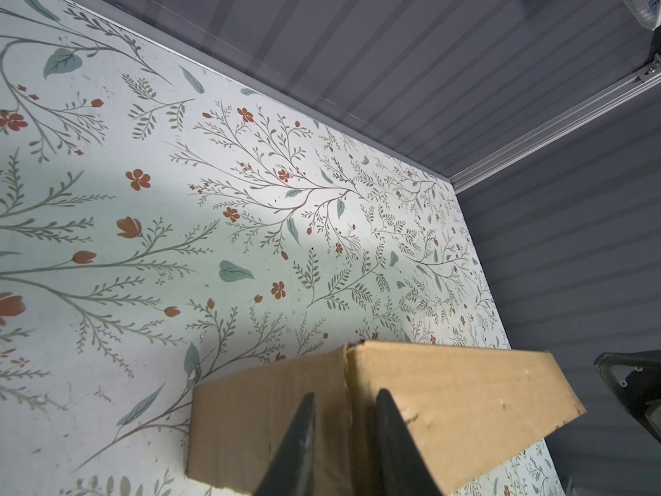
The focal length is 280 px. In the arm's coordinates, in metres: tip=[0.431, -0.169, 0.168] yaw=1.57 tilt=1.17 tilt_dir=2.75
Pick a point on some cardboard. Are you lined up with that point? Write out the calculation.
Cardboard: at (481, 401)
Where the gripper would land, going straight down: (342, 409)
Gap right in the picture ≈ 0.091 m
Gap up in the picture ≈ 0.006 m
Picture right, in the arm's axes = (cos(yaw), sin(yaw)) = (cos(1.57), sin(1.57)) = (0.001, 1.000)
Picture up, in the arm's axes = (-sin(yaw), cos(yaw)) = (-1.000, 0.001)
Move = gap right · picture right + gap up · picture up = 0.091 · (0.001, 1.000) + 0.006 · (-1.000, 0.001) = (-0.006, 0.091) m
New position = tip + move = (0.431, -0.169) + (-0.006, 0.091) = (0.425, -0.078) m
Distance to move = √((-0.006)² + 0.091²) = 0.091 m
Lined up (within 0.02 m)? 0.091 ≥ 0.02, so no
